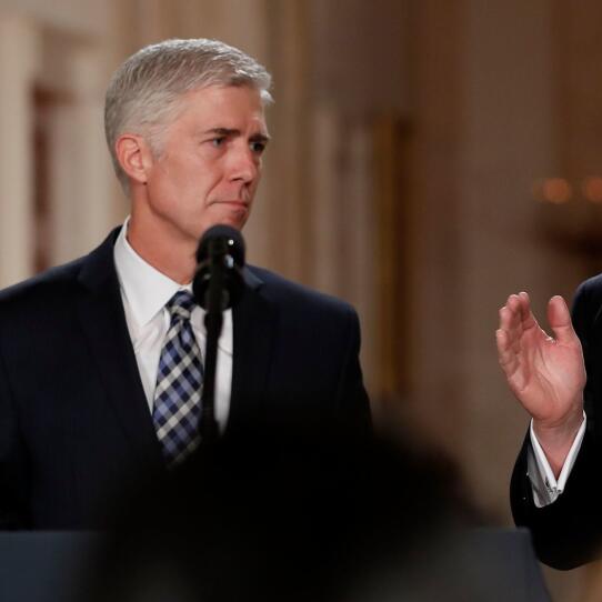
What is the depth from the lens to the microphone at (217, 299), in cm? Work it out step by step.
Edges: (221, 224), (207, 440)
Physical size across the view: about 32.1 cm
Size in the image = sqrt((221 - 207)^2 + (440 - 224)^2) = 216 px
Focal length: about 2920 px
Distance = focal length * physical size / size in the image = 2920 * 32.1 / 216 = 433.9 cm
